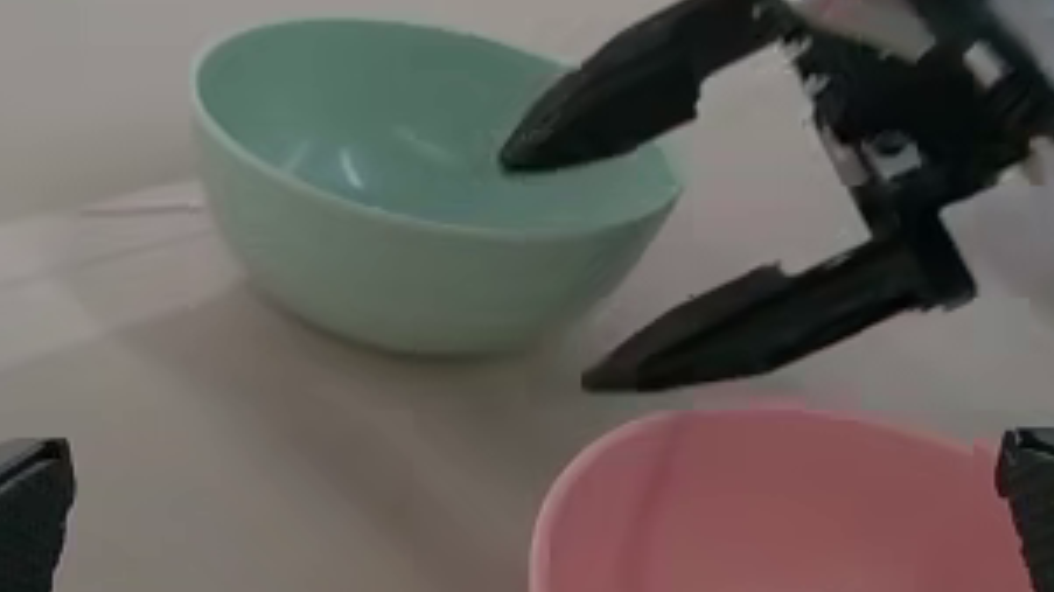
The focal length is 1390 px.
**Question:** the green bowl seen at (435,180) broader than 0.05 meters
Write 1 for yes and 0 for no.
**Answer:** 1

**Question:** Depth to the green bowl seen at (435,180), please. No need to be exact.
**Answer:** 40 centimeters, roughly.

